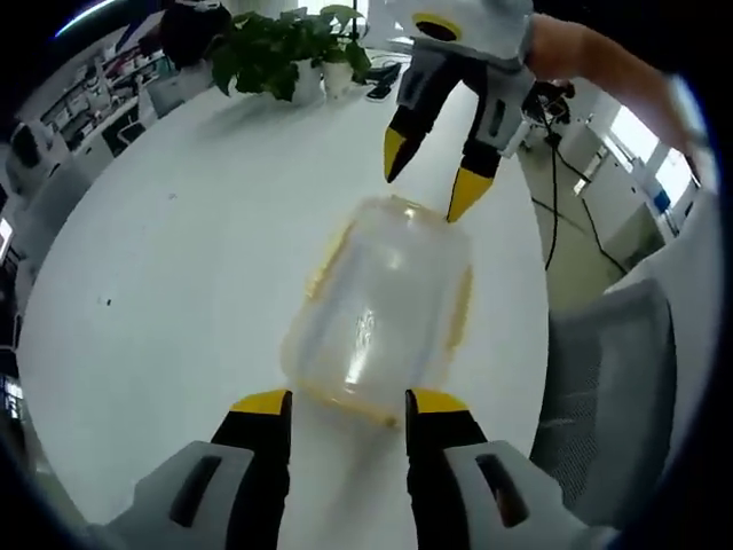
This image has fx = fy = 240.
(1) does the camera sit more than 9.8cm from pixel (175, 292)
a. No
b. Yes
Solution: b
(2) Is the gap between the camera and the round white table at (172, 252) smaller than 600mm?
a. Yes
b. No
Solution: a
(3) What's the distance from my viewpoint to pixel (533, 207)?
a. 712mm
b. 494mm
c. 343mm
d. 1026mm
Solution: c
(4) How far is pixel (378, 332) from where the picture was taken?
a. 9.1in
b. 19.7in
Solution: a
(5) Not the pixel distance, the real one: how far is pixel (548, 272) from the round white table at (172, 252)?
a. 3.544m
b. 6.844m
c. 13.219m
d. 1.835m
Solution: d
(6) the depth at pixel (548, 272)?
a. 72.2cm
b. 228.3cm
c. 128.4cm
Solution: c
